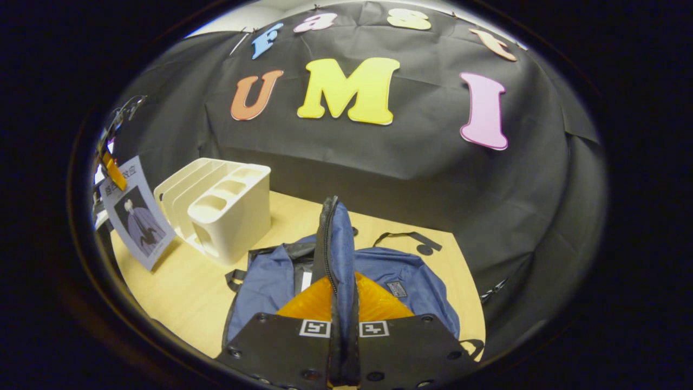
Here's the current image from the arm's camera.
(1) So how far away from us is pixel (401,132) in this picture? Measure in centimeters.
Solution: 51.0 centimeters
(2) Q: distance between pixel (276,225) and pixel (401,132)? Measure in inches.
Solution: 20.9 inches
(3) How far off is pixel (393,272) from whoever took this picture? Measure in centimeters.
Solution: 31.0 centimeters
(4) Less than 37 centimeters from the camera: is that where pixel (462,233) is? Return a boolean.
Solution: False
